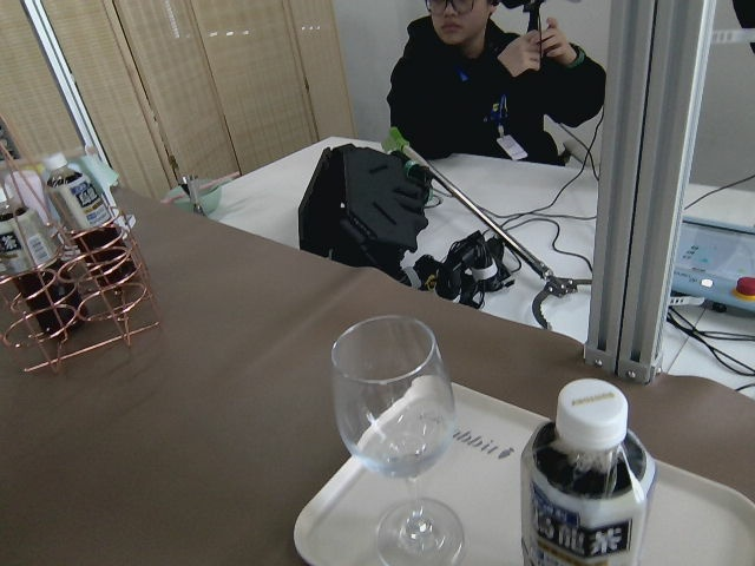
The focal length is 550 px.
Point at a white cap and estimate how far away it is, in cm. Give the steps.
Position in the image: (593, 409)
Edges: (591, 379), (591, 449)
Apparent span = 449 - 379 = 70 px
Physical span ~ 2.5 cm
Distance = focal length * physical span / apparent span = 550 * 2.5 / 70 = 19.6 cm
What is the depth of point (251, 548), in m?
0.45
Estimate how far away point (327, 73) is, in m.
2.40
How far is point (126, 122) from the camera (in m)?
1.65
